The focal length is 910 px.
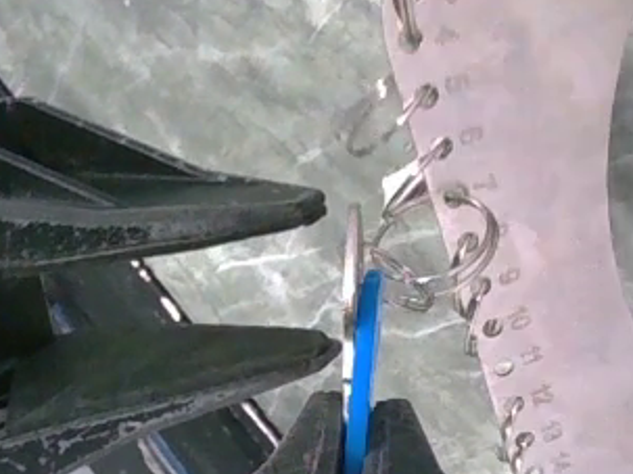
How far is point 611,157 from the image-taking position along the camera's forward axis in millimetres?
221

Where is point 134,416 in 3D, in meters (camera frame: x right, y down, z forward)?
(-0.034, 0.034, 0.172)

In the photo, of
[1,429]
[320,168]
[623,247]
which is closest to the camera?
[1,429]

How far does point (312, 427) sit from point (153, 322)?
9.85 inches

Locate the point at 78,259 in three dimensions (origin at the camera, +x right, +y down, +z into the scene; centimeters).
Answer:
(-4.1, 0.4, 16.3)

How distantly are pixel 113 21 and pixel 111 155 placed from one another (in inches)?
6.10

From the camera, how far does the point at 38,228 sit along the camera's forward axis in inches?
6.25

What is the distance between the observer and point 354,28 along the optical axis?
26.5cm

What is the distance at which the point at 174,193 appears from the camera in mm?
176

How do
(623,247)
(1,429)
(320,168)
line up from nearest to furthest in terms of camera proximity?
1. (1,429)
2. (623,247)
3. (320,168)

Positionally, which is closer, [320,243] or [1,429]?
[1,429]

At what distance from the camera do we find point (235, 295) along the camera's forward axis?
1.088 feet

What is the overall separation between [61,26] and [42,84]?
0.03 metres

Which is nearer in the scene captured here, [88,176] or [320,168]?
[88,176]

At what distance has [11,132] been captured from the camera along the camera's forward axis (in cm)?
20.3

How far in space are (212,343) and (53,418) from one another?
1.40 inches

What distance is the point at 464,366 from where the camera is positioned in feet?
0.88

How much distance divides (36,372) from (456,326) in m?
0.12

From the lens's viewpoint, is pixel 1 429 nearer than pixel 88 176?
Yes

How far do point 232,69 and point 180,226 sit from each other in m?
0.15

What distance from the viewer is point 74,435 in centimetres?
16.9

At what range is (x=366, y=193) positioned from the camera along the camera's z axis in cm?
27.8

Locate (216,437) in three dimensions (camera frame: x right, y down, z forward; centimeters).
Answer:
(-3.9, 8.0, 36.2)
